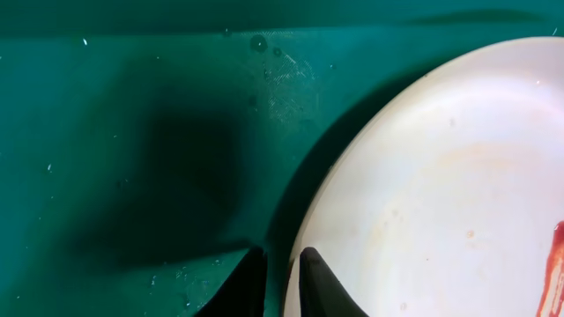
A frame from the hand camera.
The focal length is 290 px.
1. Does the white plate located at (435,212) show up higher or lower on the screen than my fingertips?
higher
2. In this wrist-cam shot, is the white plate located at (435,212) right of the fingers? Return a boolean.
true
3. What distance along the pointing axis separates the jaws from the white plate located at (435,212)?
about 2.1 centimetres
